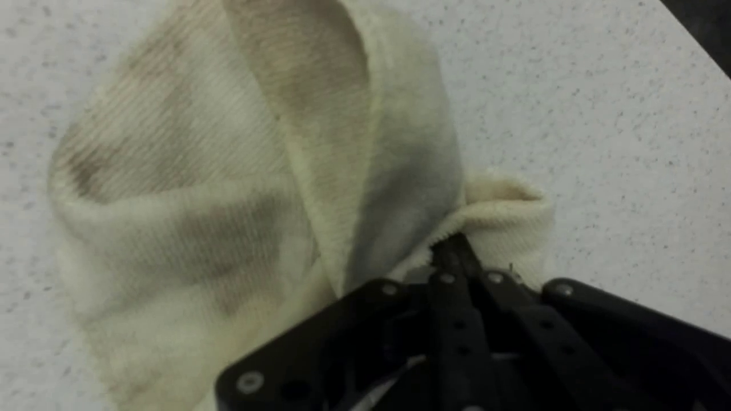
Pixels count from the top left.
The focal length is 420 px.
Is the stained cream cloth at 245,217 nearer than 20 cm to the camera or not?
yes
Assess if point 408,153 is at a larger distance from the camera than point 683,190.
no
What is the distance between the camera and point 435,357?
I'd say 8.8 cm.
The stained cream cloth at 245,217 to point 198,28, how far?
Roughly 6.2 cm in a straight line.
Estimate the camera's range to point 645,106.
19.1 cm.
